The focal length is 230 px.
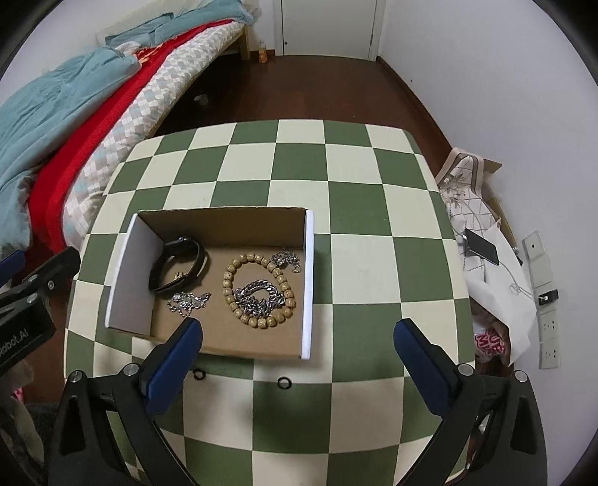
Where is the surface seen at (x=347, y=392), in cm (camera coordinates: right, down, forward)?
(4.8, 13.5, 19.3)

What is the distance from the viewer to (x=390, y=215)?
0.27 meters

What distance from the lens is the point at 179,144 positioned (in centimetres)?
33.7

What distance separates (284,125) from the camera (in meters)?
0.35

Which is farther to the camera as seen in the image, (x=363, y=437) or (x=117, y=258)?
(x=117, y=258)

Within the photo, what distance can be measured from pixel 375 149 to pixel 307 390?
343 millimetres

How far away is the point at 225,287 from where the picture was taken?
0.751 ft

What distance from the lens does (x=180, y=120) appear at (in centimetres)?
109.8

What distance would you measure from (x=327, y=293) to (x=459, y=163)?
0.62 m

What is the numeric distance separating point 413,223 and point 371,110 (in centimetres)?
120.5

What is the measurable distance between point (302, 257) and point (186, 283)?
129 millimetres

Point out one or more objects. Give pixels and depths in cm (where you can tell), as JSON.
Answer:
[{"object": "small silver chain", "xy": [189, 301]}, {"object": "open cardboard box", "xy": [308, 280], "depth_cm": 16.5}, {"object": "wooden bead bracelet", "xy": [286, 294]}, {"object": "black wristband", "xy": [178, 267], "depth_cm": 24.3}, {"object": "power strip", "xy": [548, 325]}, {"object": "phone", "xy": [482, 247], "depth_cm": 52.0}]

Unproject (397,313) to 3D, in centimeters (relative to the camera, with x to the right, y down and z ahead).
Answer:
(10.6, 6.3, 22.5)

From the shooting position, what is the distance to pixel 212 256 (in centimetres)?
25.0

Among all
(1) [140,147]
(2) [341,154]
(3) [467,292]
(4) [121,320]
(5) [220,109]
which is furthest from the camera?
(5) [220,109]

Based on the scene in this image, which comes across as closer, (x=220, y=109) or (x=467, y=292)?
(x=467, y=292)

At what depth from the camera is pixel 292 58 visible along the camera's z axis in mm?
1507

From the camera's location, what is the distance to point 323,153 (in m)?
0.32
